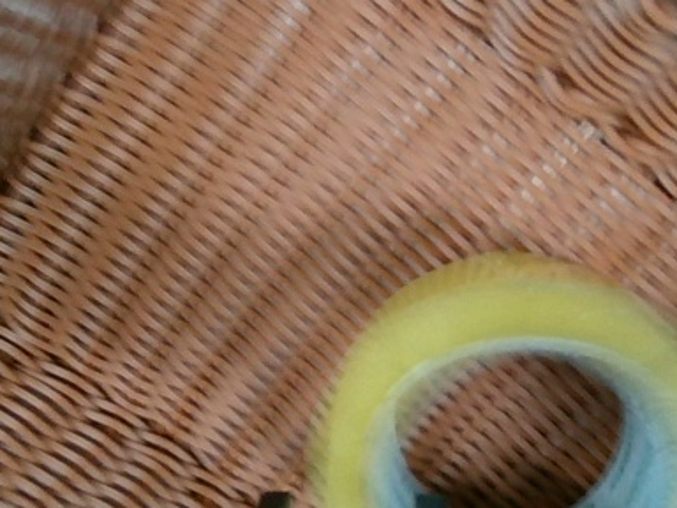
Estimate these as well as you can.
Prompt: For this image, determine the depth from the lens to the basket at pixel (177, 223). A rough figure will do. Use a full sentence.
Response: The range from the camera to the basket at pixel (177, 223) is 0.23 metres.

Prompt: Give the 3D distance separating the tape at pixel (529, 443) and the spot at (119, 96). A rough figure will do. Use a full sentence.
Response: A straight line from the tape at pixel (529, 443) to the spot at (119, 96) would be 0.18 metres long.

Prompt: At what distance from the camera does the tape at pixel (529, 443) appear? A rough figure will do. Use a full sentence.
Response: The range from the camera to the tape at pixel (529, 443) is 0.22 metres.

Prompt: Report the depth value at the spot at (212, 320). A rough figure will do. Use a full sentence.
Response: The camera's distance to the spot at (212, 320) comes out to 0.23 metres.

